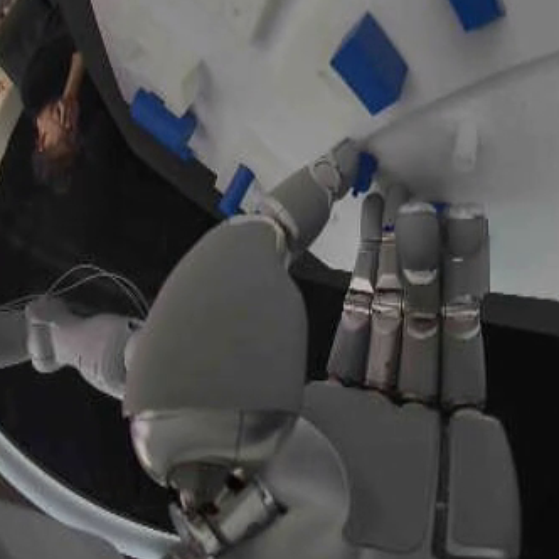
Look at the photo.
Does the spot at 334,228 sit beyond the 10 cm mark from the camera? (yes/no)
Yes
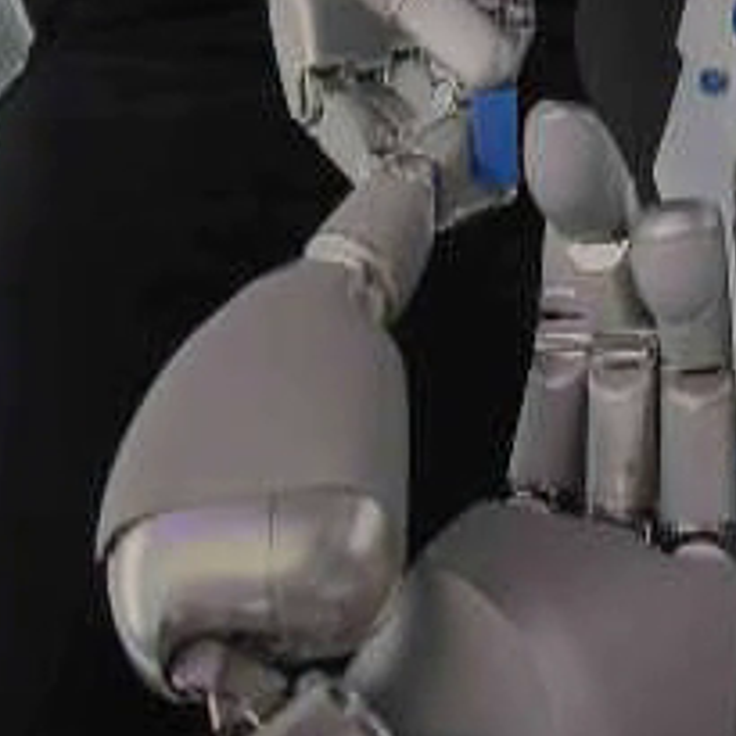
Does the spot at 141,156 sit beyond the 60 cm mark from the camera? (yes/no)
Yes
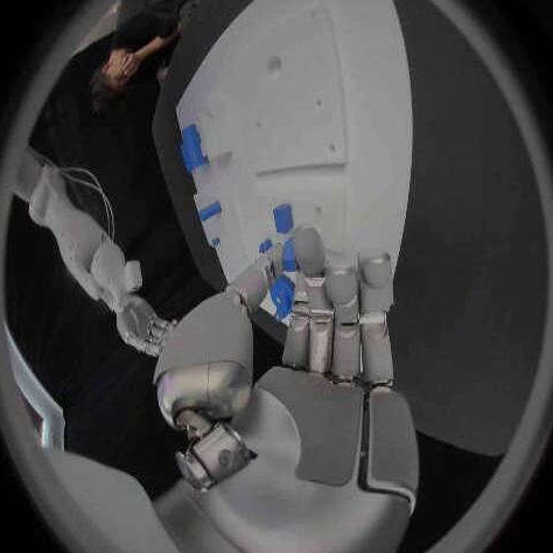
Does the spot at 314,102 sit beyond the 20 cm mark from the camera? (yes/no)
No
